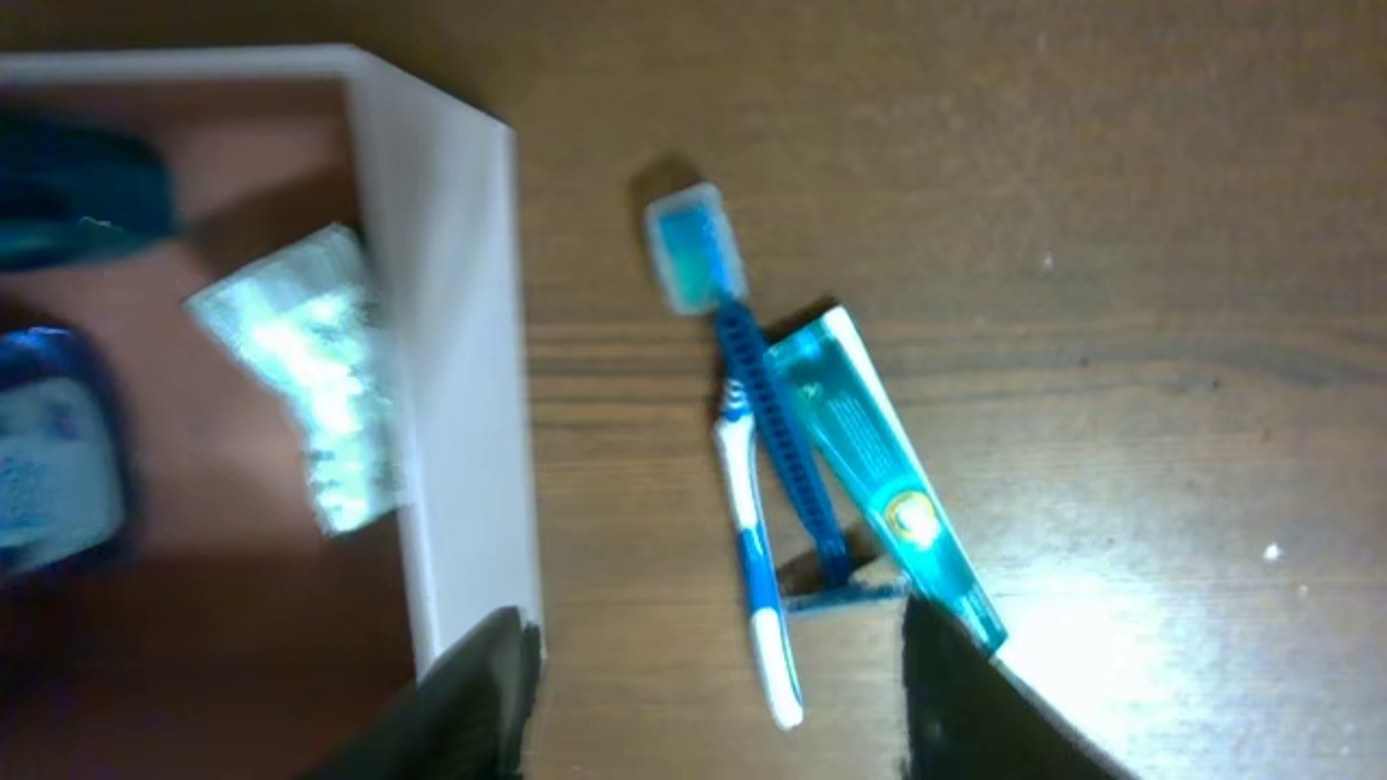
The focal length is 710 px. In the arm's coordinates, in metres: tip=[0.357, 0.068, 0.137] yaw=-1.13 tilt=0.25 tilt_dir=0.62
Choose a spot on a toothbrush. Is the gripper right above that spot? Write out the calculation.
Toothbrush: pixel (733, 425)
Spot straight below the gripper: (708, 408)
Error right in the image ≈ 0.008 m
Error up in the image ≈ -0.004 m
Image right, in the arm's axes = (cos(yaw), sin(yaw)) = (cos(-1.13), sin(-1.13)) = (0.427, -0.904)
Image up, in the arm's axes = (-sin(yaw), cos(yaw)) = (0.904, 0.427)
Move = error right × image right + error up × image up = 0.008 × (0.427, -0.904) + (-0.004) × (0.904, 0.427) = (0.000, -0.009) m
Target = tip + move = (0.357, 0.068) + (0.000, -0.009) = (0.357, 0.059) m
Distance to move = √(0.000² + (-0.009)²) = 0.009 m
Lined up (within 0.02 m)? 0.009 < 0.02, so yes
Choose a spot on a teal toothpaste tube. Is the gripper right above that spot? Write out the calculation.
Teal toothpaste tube: pixel (820, 358)
Spot straight below the gripper: (708, 408)
Error right in the image ≈ 0.036 m
Error up in the image ≈ 0.020 m
Image right, in the arm's axes = (cos(yaw), sin(yaw)) = (cos(-1.13), sin(-1.13)) = (0.427, -0.904)
Image up, in the arm's axes = (-sin(yaw), cos(yaw)) = (0.904, 0.427)
Move = error right × image right + error up × image up = 0.036 × (0.427, -0.904) + 0.020 × (0.904, 0.427) = (0.033, -0.024) m
Target = tip + move = (0.357, 0.068) + (0.033, -0.024) = (0.390, 0.044) m
Distance to move = √(0.033² + (-0.024)²) = 0.041 m
Lined up (within 0.02 m)? 0.041 ≥ 0.02, so no
